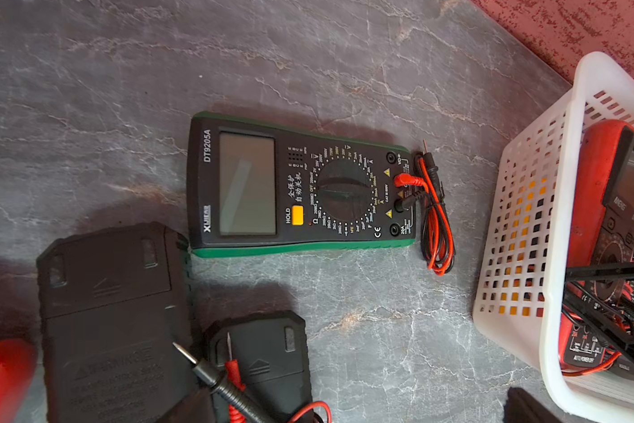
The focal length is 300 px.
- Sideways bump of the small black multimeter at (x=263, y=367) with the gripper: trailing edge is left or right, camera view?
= right
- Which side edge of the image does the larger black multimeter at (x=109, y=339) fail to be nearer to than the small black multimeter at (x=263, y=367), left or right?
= right
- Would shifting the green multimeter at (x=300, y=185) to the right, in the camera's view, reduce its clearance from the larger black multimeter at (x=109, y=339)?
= no
